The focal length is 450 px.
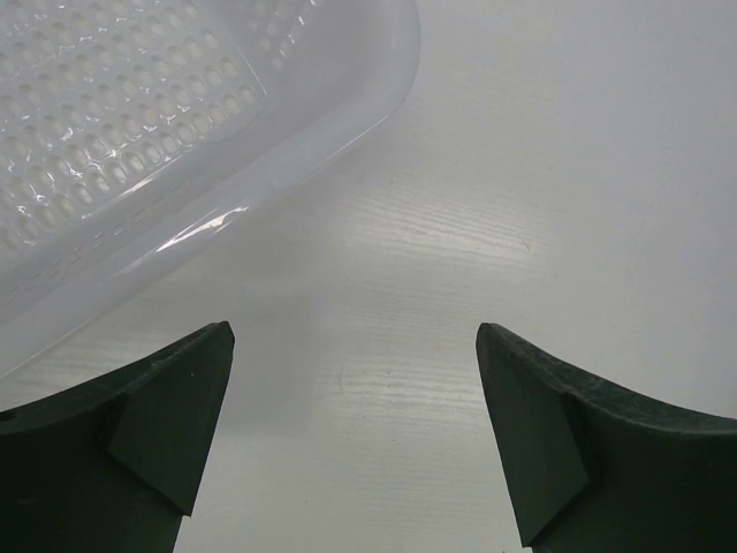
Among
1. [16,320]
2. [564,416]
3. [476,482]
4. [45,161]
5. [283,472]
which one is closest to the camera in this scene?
[564,416]

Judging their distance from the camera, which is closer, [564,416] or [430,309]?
[564,416]

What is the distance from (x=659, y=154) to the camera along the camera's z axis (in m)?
0.309

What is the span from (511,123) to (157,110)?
20.2 centimetres

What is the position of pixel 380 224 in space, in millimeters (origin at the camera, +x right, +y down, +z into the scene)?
(5, -34, 262)

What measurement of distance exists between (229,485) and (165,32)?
0.241 metres

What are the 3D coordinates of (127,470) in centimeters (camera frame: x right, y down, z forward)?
(-4.8, 3.7, 8.7)

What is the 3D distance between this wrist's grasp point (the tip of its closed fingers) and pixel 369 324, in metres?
0.117

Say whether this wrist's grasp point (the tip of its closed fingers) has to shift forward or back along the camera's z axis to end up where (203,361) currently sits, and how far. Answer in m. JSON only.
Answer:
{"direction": "back", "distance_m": 0.024}

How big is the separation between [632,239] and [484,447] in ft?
0.577

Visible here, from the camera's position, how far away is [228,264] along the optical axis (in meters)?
0.242

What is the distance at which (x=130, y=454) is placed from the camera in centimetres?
8.8

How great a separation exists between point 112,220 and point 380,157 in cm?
14.5

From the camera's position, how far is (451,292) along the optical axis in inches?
10.94

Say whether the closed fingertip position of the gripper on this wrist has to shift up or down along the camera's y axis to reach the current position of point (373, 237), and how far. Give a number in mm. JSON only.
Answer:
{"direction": "up", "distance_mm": 42}

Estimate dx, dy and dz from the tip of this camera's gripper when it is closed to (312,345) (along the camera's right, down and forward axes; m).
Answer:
(-0.028, 0.019, 0.109)

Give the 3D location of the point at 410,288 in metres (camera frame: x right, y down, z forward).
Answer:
(0.023, 0.003, 0.270)

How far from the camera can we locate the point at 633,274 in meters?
0.313

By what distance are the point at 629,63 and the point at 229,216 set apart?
291 millimetres

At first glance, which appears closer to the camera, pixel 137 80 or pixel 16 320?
pixel 16 320

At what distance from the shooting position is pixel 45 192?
8.41 inches

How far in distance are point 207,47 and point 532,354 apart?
216mm

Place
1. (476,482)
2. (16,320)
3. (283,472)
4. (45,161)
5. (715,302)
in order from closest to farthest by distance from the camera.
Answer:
(16,320), (45,161), (283,472), (476,482), (715,302)

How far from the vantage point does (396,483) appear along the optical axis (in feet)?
0.921

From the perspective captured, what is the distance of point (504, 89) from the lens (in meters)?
0.274

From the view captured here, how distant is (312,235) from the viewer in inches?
9.93

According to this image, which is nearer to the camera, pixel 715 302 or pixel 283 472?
pixel 283 472
